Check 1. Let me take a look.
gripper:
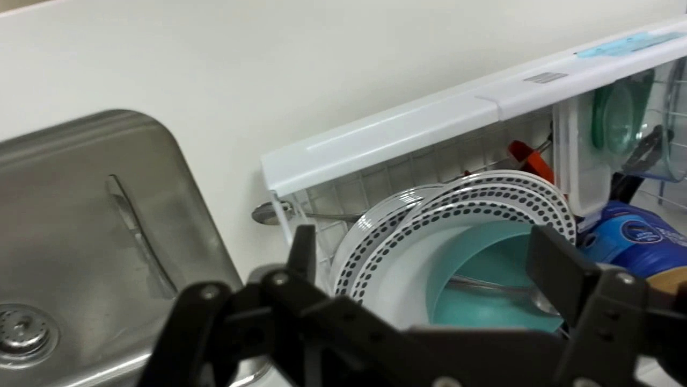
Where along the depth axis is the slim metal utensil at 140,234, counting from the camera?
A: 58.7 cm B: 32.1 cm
A
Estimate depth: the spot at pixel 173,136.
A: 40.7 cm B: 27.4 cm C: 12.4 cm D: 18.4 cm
A
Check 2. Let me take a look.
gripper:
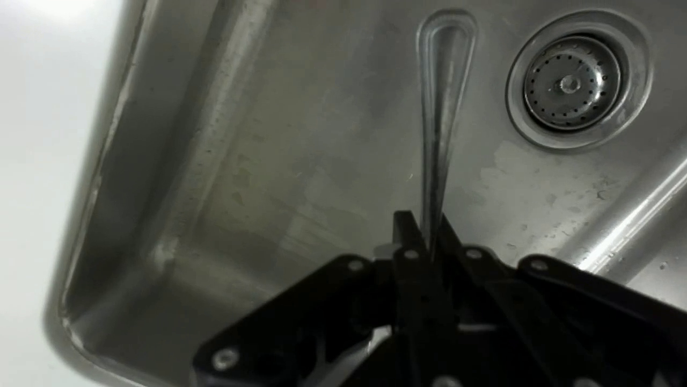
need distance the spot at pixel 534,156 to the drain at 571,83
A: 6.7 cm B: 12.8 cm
A
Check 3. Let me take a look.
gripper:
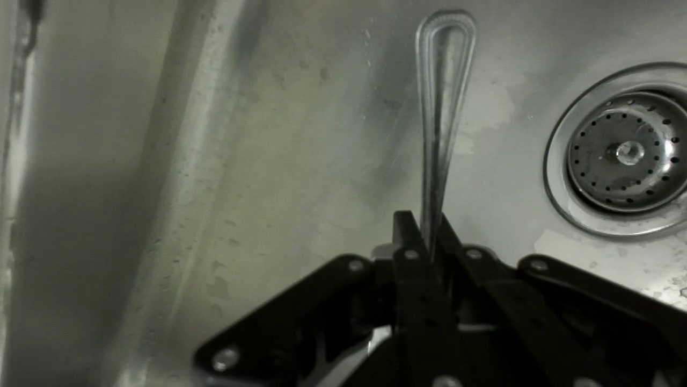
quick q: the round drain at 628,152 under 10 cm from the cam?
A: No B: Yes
A
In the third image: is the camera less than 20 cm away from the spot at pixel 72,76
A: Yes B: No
A
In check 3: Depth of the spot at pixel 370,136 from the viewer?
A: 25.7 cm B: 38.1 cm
A
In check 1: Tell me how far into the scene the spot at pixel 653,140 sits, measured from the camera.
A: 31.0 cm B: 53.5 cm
B
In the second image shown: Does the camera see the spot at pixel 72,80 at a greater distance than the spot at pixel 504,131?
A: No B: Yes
A
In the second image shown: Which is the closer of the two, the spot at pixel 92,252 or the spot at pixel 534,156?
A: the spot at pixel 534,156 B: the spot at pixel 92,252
B
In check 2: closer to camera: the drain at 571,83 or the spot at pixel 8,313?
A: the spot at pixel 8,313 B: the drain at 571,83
A
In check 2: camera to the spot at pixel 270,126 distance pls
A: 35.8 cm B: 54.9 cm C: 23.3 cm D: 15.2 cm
A
